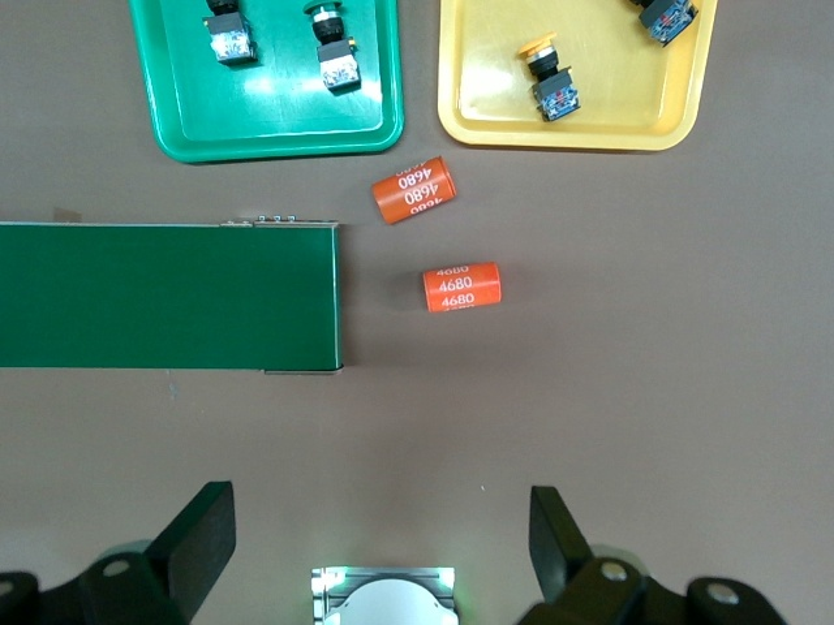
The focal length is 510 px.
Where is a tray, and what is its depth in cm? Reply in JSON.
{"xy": [639, 85], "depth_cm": 52.4}
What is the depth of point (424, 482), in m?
0.66
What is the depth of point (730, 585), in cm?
9.7
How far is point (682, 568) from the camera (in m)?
0.71
